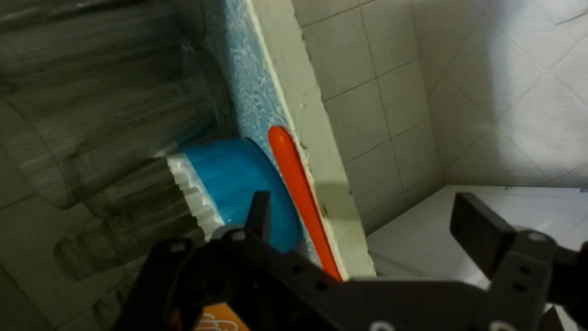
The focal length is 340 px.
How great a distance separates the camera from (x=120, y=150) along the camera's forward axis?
9.34 inches

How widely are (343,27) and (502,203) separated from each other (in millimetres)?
332

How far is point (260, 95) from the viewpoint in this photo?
19.1 cm

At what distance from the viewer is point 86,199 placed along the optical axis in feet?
0.79

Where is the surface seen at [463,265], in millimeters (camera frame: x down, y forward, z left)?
(106, 367, -181)

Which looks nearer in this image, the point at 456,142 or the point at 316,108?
the point at 316,108

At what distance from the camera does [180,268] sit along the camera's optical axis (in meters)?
0.10

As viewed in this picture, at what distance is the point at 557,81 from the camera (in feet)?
1.30

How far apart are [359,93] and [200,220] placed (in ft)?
1.08

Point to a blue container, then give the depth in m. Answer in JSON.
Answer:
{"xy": [238, 179], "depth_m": 0.223}

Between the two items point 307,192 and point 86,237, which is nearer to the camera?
point 307,192

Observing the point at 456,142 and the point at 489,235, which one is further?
the point at 456,142

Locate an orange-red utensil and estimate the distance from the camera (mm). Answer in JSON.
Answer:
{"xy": [298, 188], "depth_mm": 191}

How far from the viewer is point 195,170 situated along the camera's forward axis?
8.56 inches

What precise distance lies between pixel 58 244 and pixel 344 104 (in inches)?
16.34

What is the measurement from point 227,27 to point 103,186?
0.14 m

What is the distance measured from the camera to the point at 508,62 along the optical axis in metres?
0.44

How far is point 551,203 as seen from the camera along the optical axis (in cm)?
40.8

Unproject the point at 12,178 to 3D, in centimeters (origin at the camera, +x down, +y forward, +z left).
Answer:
(1.3, 38.2, 32.2)
